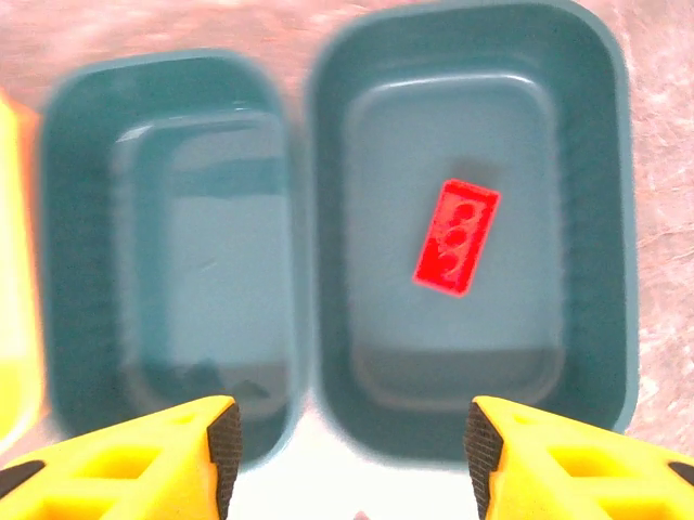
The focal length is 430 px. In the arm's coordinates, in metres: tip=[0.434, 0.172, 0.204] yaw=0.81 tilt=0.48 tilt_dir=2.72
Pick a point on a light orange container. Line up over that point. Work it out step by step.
Light orange container: pixel (20, 320)
Where the gripper would land: (401, 308)
Error right in the image ≈ -0.224 m
Error up in the image ≈ -0.004 m
Image right, in the arm's axes = (cos(yaw), sin(yaw)) = (cos(0.81), sin(0.81)) = (0.689, 0.724)
Image up, in the arm's axes = (-sin(yaw), cos(yaw)) = (-0.724, 0.689)
Move = error right × image right + error up × image up = -0.224 × (0.689, 0.724) + (-0.004) × (-0.724, 0.689) = (-0.151, -0.165) m
Target = tip + move = (0.434, 0.172) + (-0.151, -0.165) = (0.283, 0.007) m
Length of the move = √((-0.151)² + (-0.165)²) = 0.224 m
Lined up before moving (within 0.02 m)? 0.224 ≥ 0.02, so no
